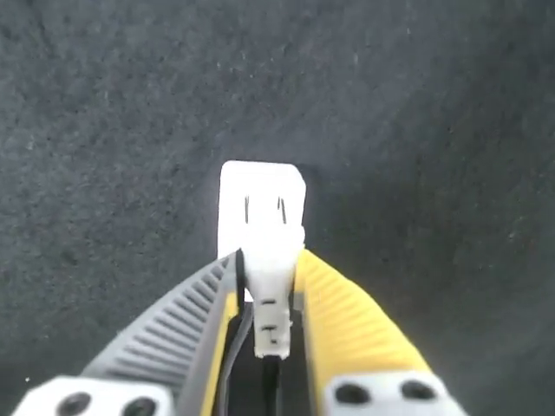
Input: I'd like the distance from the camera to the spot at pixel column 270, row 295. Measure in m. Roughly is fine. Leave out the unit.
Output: 0.12
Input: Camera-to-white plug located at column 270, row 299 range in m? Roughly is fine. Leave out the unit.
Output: 0.12
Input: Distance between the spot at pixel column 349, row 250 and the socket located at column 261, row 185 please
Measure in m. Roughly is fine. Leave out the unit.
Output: 0.05
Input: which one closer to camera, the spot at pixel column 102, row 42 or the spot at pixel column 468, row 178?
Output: spot at pixel column 102, row 42
